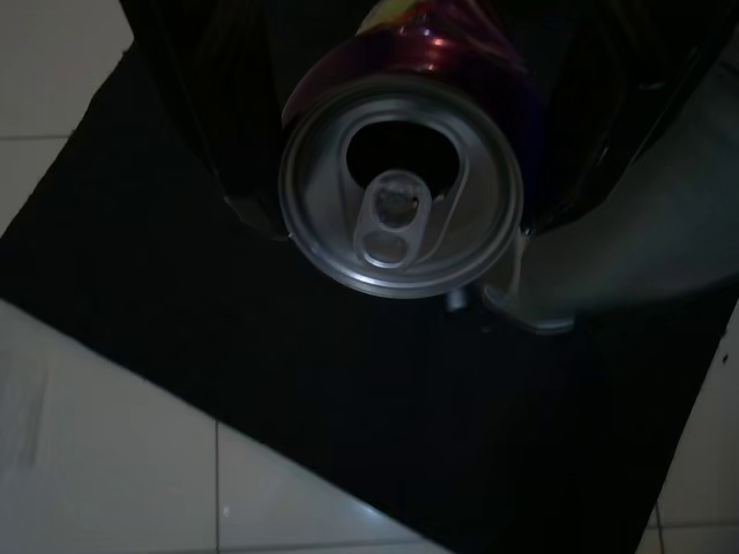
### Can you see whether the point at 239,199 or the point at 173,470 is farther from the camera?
the point at 173,470

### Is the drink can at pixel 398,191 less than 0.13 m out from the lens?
yes

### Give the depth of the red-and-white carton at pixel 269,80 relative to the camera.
not in the image

